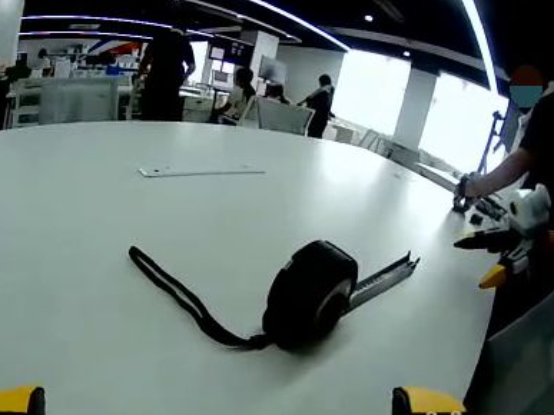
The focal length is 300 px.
The table seen at (x=73, y=219) is at a depth of 321 millimetres.
Comparing the point at (x=228, y=365) and the point at (x=438, y=398), the more distant object is the point at (x=228, y=365).
The point at (x=168, y=262) lies at roughly 300 millimetres from the camera.
Looking at the point at (x=212, y=246) and the point at (x=66, y=102), the camera sits closer to the point at (x=212, y=246).
From the viewpoint of this photo, the point at (x=417, y=289) is 407 millimetres away.
In this image, the depth of the point at (x=377, y=37) is roughly 5379 millimetres.
As the crow flies, the table seen at (x=73, y=219) to the point at (x=417, y=289) is 488 millimetres.
